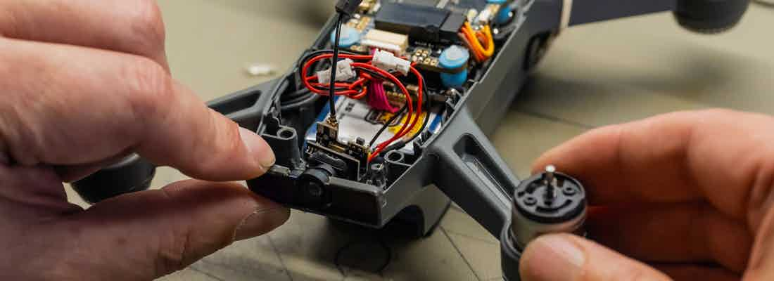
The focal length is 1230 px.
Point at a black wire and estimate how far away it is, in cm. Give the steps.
Pixel: (334, 68)
Endpoints: (331, 119), (340, 12)
Apparent size = √((340 - 331)² + (119 - 12)²) = 107 px
Real size ≈ 3.4 cm
Distance = focal length · real size / apparent size = 1230 · 3.4 / 107 = 39.1 cm
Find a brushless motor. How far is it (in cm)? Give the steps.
Pixel: (547, 207)
Endpoints: (510, 230), (581, 185)
Apparent size = √((581 - 510)² + (230 - 185)²) = 84 px
Real size ≈ 2.1 cm
Distance = focal length · real size / apparent size = 1230 · 2.1 / 84 = 30.8 cm
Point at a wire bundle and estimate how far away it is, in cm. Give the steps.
Pixel: (363, 88)
Endpoints: (304, 59), (420, 114)
Apparent size = √((420 - 304)² + (114 - 59)²) = 128 px
Real size ≈ 4.3 cm
Distance = focal length · real size / apparent size = 1230 · 4.3 / 128 = 41.3 cm
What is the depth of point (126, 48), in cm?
35.0
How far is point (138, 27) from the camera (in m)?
0.350
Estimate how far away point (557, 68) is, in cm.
51.2
